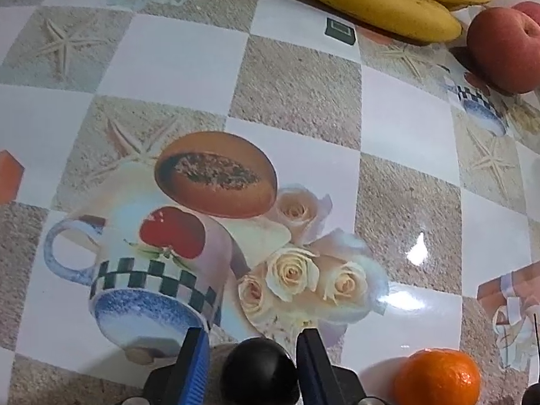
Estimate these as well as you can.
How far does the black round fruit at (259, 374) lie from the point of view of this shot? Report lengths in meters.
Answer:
About 0.112 meters.
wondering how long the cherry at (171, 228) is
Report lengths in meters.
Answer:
About 0.027 meters.
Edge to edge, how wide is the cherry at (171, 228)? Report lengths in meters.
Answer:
About 0.016 meters.
